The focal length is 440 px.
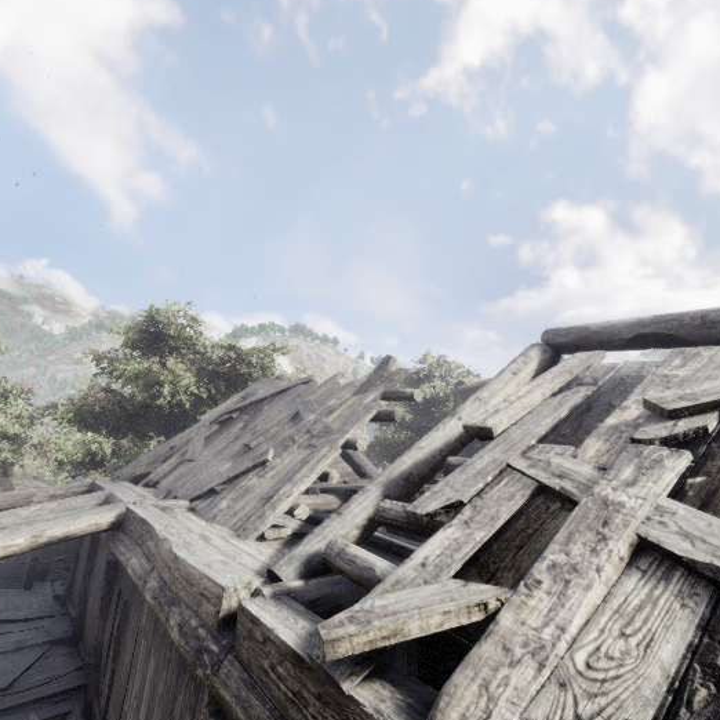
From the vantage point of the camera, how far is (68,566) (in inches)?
917

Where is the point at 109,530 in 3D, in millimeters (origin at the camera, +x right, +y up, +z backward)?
(-4167, -2866, -7140)

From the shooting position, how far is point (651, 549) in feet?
7.88

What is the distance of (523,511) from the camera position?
3.10 meters

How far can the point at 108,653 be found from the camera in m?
6.38

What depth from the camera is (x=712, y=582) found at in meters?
2.07

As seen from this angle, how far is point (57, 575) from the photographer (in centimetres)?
2082

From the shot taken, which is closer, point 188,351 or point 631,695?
point 631,695

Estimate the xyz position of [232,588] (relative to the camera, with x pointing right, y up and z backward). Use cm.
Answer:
(-114, -205, -381)

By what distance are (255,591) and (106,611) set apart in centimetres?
492

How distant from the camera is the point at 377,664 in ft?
8.37

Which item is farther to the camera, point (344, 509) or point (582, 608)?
point (344, 509)

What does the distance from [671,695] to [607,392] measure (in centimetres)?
323

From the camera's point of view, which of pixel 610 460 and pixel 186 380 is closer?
pixel 610 460

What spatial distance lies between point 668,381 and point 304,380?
8643 mm

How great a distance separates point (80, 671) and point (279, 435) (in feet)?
17.5

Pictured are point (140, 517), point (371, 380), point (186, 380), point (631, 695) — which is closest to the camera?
point (631, 695)

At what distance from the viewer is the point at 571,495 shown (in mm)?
2974

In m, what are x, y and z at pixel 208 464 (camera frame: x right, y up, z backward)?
(-3.24, -2.27, -9.28)

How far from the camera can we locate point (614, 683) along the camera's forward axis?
69.9 inches

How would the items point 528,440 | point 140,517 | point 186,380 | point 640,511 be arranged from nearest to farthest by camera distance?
1. point 640,511
2. point 528,440
3. point 140,517
4. point 186,380

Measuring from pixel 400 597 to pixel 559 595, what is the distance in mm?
840

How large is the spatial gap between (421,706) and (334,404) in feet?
22.1
